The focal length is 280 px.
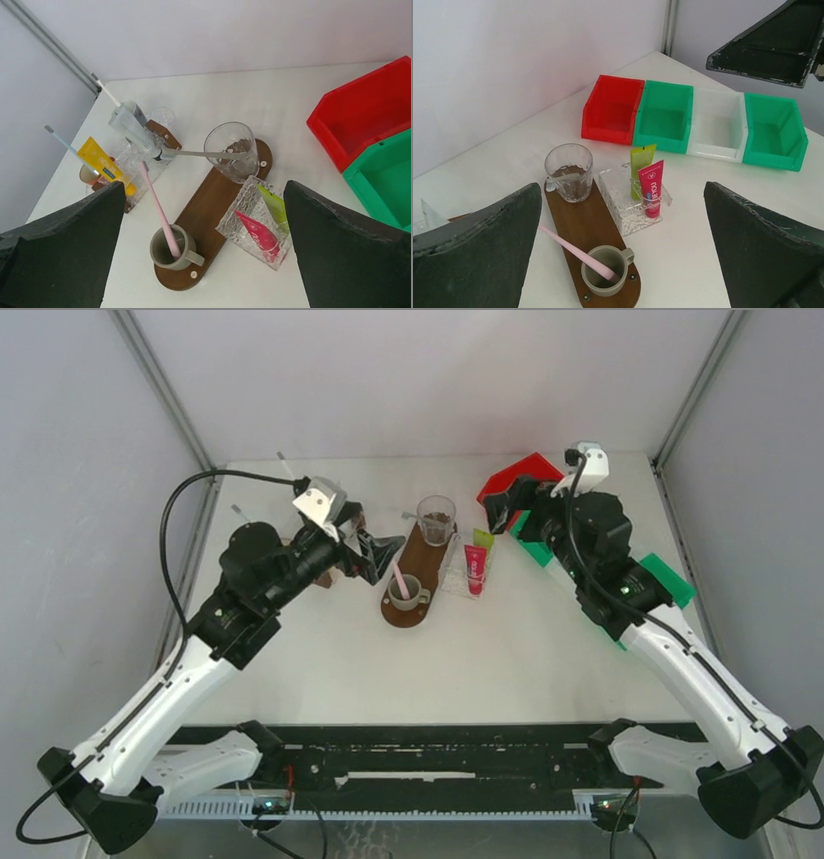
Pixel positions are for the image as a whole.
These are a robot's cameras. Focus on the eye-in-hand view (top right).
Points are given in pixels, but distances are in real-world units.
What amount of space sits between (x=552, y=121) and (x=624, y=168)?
0.29 m

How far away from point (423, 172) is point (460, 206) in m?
0.14

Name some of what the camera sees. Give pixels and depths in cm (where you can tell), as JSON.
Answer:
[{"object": "clear textured dish", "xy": [619, 199]}, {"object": "oval wooden tray", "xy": [577, 220], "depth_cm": 50.9}]

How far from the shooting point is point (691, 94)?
0.66 metres

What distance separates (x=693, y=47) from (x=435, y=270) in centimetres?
94.8

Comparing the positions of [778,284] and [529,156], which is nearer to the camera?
[778,284]

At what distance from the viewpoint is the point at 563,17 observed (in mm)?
632

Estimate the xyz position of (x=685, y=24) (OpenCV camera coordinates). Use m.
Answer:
(0.213, -0.409, 0.864)

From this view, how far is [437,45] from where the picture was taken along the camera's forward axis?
1.620 ft

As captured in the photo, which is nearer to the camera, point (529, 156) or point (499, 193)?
point (499, 193)

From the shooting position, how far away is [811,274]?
0.206 feet

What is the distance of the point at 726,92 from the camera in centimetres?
66.6

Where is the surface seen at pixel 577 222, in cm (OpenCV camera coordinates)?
(-7.6, 12.5, 50.8)

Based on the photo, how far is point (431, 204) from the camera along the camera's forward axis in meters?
0.57

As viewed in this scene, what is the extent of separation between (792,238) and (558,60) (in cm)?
69.8

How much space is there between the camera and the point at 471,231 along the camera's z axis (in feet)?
0.28

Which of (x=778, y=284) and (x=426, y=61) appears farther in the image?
(x=426, y=61)

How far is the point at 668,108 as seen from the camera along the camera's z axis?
73.2 centimetres
